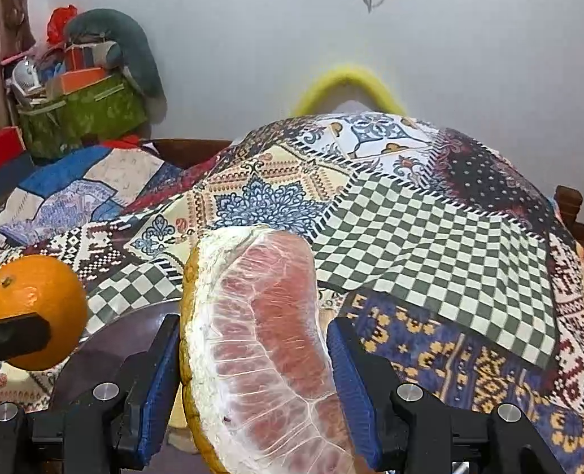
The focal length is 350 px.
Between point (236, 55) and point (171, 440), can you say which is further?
point (236, 55)

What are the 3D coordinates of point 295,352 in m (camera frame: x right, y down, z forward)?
(0.001, 0.036, 0.105)

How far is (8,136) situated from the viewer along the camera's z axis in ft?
2.601

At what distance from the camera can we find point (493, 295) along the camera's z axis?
10.62 inches

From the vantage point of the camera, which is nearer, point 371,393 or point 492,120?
point 371,393

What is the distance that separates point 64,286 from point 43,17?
2.205 metres

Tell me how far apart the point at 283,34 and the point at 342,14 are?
24.7cm

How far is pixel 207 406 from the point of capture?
8.5cm

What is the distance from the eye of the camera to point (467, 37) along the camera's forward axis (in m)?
0.967

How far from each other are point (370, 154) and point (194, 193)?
23.5cm

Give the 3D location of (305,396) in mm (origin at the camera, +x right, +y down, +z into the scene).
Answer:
(5, 47, 95)

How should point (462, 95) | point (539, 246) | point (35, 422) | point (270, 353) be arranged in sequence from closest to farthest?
point (35, 422)
point (270, 353)
point (539, 246)
point (462, 95)

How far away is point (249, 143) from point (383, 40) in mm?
857

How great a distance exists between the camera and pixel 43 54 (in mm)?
1280

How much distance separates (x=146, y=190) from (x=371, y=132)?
0.607 meters

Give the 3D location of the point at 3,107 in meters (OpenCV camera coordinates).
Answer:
(-1.428, -0.673, 1.223)

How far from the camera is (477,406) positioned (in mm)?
193

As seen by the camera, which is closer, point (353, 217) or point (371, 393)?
point (371, 393)

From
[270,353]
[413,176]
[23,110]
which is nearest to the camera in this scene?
[270,353]

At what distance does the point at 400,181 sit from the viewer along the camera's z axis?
42.2 cm

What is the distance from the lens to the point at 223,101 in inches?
57.05

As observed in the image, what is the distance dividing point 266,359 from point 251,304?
0.020 m

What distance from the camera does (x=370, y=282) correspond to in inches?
11.37
